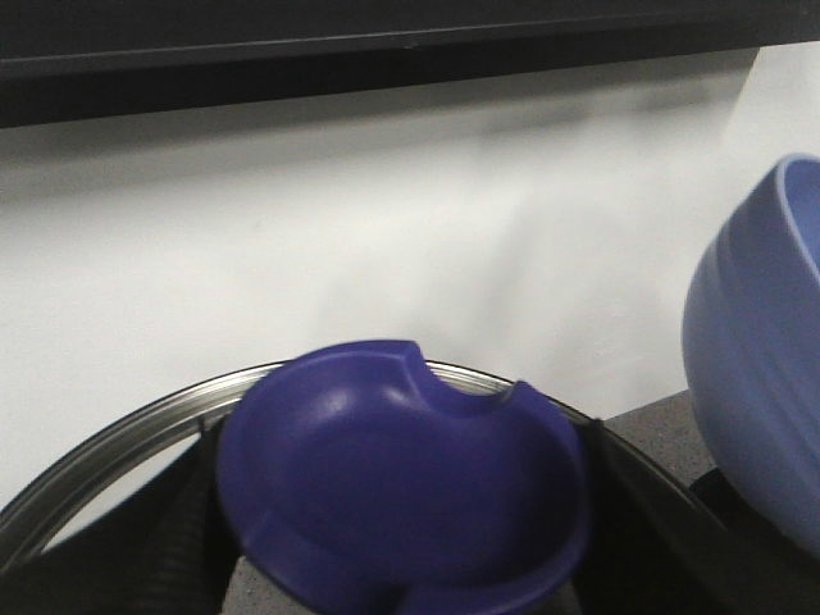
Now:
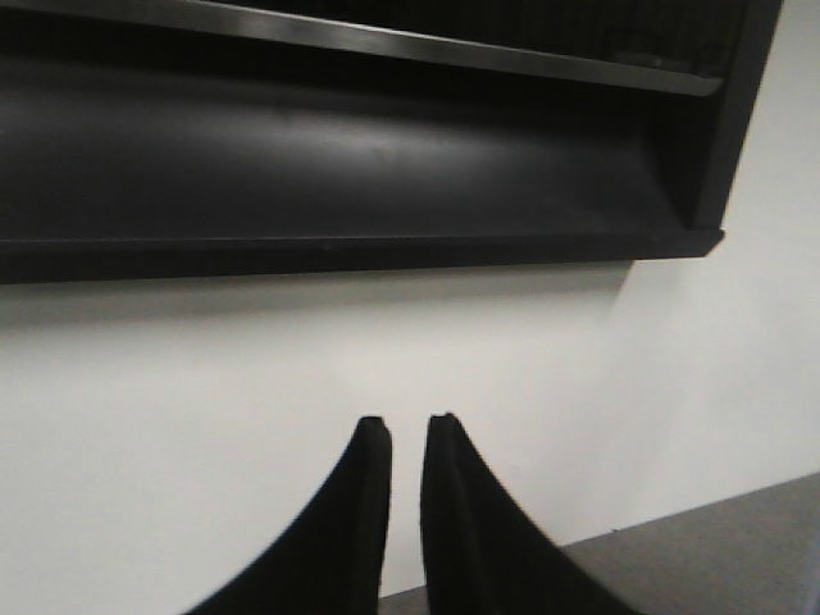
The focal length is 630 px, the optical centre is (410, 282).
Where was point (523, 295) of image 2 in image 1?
[626, 115]
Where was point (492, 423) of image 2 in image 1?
[595, 274]
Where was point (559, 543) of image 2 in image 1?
[667, 399]
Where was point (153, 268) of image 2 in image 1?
[192, 91]
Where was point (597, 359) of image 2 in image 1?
[710, 188]
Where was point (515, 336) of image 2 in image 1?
[618, 168]
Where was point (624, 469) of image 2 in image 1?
hidden
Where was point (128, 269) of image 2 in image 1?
[162, 95]
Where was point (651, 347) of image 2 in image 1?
[770, 169]
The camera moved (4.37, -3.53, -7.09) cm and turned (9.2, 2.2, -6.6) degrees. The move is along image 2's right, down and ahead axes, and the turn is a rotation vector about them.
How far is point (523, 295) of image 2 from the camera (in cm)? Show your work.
In image 1: (626, 115)
Lens distortion: small
With the camera's turn undone = (626, 115) rotated by (-9.2, -2.2, 6.6) degrees = (606, 244)
Parallax in x = 606 − 523 = 83 px
Pixels from centre = 606 − 410 = 196 px
Depth = (focal length × move right − pixels from centre × move ahead) / parallax = (630 × 4.37 − 196 × (-7.09)) / 83 = (2753.1 − (-1389.64)) / 83 = 4142.74 / 83 = 49.9 cm
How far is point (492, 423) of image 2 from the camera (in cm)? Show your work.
In image 1: (595, 274)
Lens distortion: small
With the camera's turn undone = (595, 274) rotated by (-9.2, -2.2, 6.6) degrees = (565, 395)
Parallax in x = 565 − 492 = 73 px
Pixels from centre = 565 − 410 = 155 px
Depth = (focal length × move right − pixels from centre × move ahead) / parallax = (630 × 4.37 − 155 × (-7.09)) / 73 = (2753.1 − (-1098.95)) / 73 = 3852.05 / 73 = 52.8 cm
